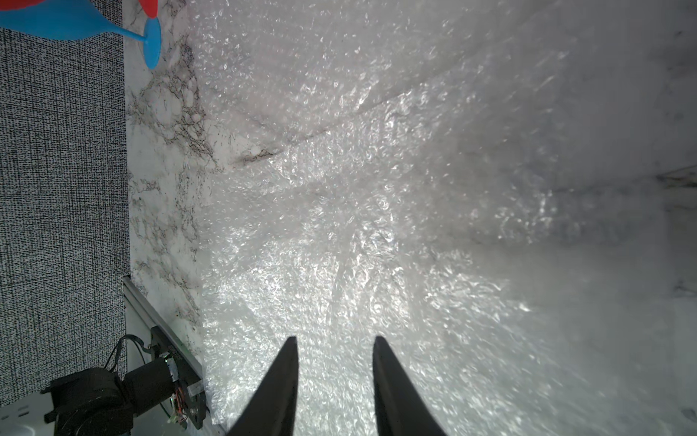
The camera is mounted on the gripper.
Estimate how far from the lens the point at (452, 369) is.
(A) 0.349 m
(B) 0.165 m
(B)
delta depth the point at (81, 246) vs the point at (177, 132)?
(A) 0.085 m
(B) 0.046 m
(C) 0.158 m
(C)
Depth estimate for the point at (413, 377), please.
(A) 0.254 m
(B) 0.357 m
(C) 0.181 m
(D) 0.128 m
(C)
